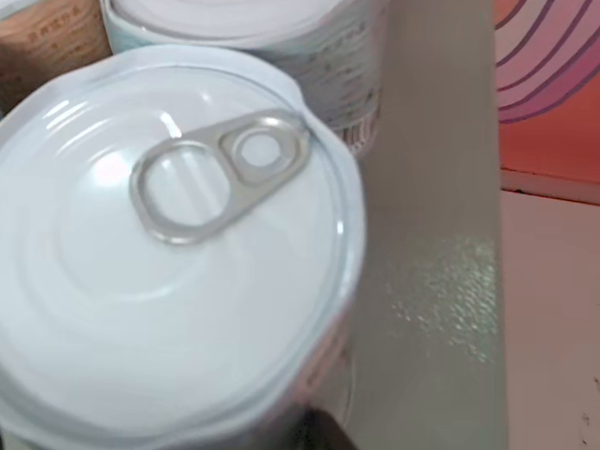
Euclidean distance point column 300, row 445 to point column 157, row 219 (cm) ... 4.3
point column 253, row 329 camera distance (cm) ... 9.0
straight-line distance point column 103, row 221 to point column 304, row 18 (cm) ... 5.9
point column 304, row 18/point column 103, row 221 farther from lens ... point column 304, row 18
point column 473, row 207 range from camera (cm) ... 17.3
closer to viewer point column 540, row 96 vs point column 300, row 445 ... point column 300, row 445
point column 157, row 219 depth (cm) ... 9.9
